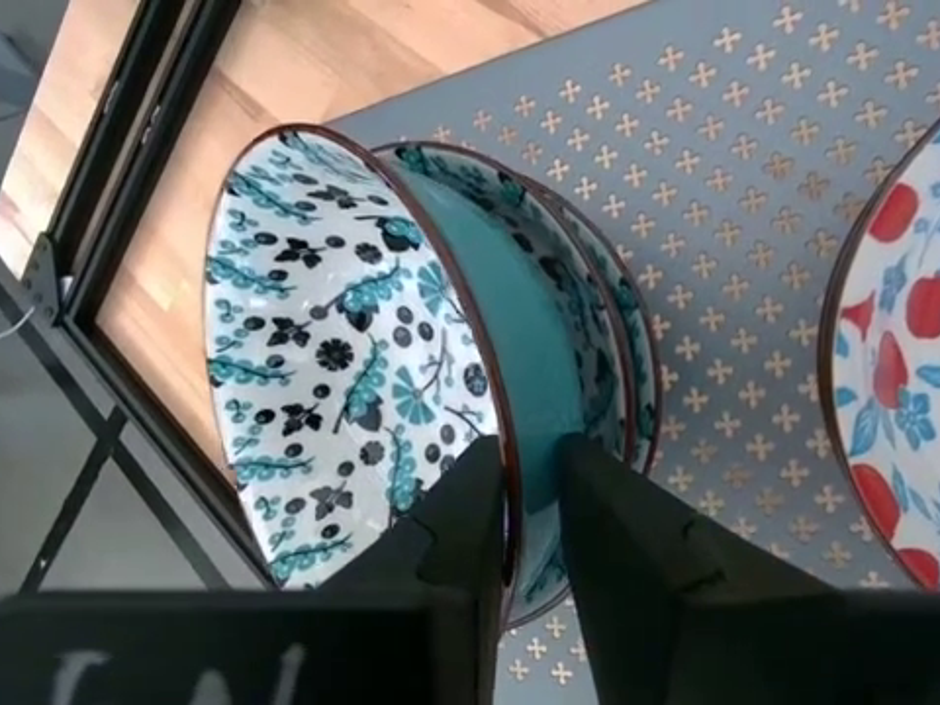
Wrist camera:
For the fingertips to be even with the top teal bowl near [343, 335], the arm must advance 3.1 in.
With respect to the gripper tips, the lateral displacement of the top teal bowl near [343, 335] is 1.9 in left.
